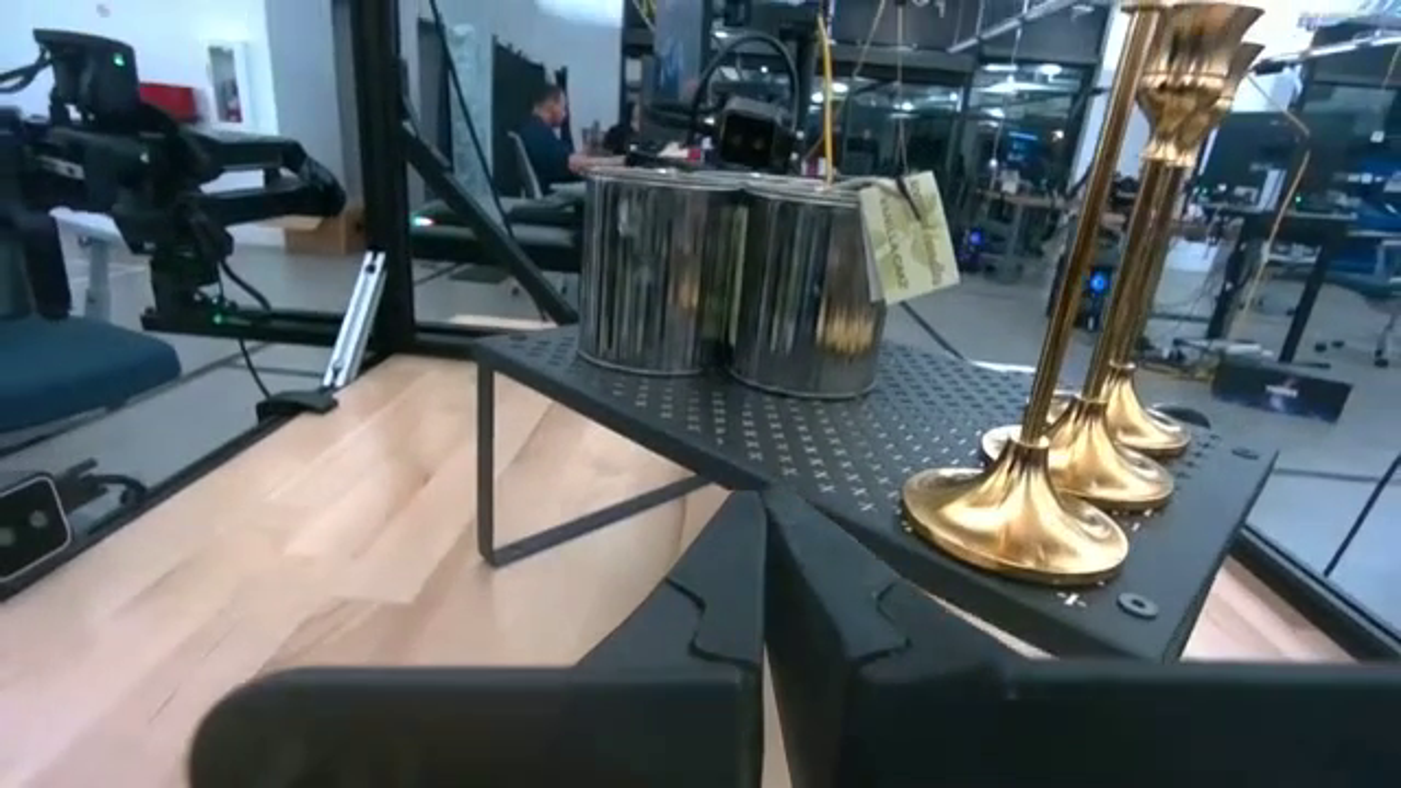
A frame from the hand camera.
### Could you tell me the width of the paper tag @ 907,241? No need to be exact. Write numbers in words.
four centimetres

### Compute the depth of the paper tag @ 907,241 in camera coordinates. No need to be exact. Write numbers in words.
thirty-one centimetres

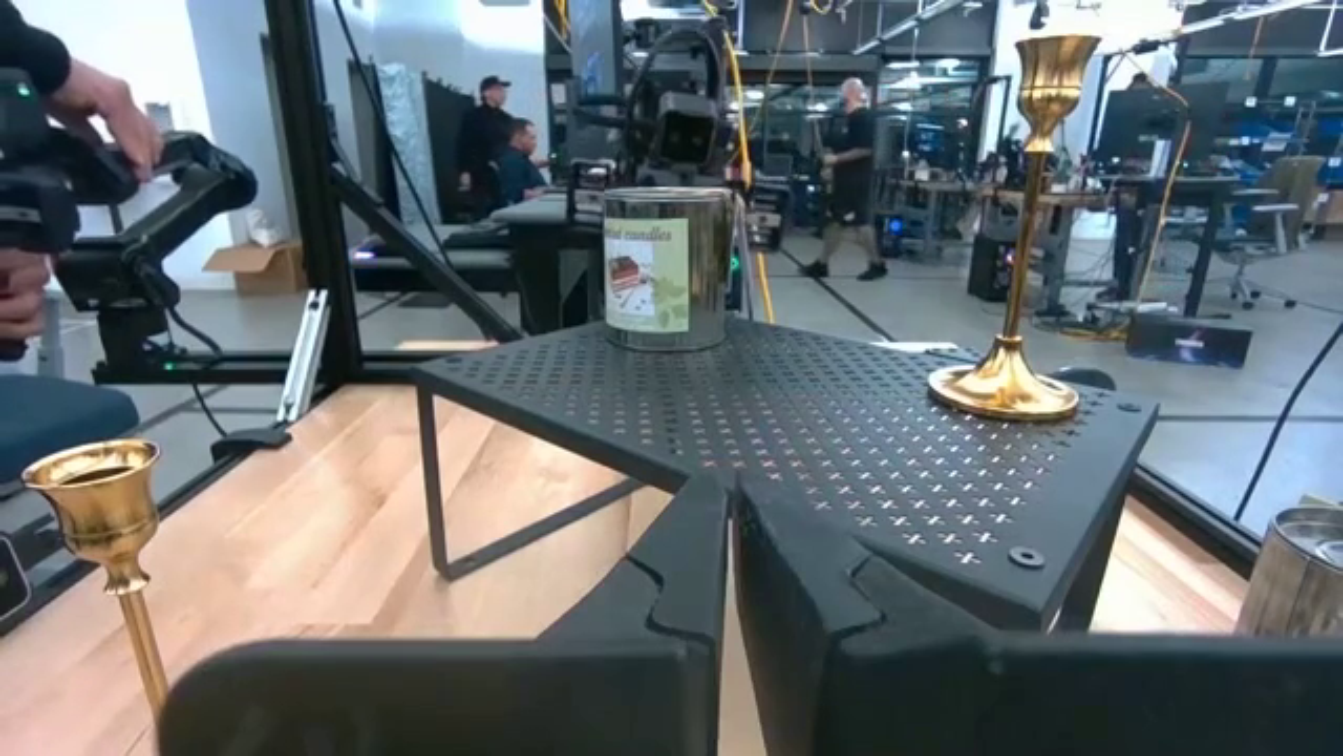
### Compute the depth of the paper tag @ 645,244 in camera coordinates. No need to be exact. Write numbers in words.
thirty-nine centimetres

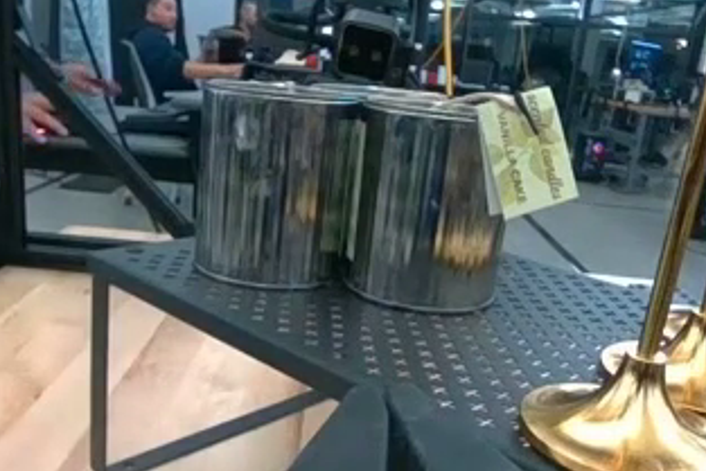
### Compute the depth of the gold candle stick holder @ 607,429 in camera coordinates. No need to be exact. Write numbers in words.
twenty-one centimetres

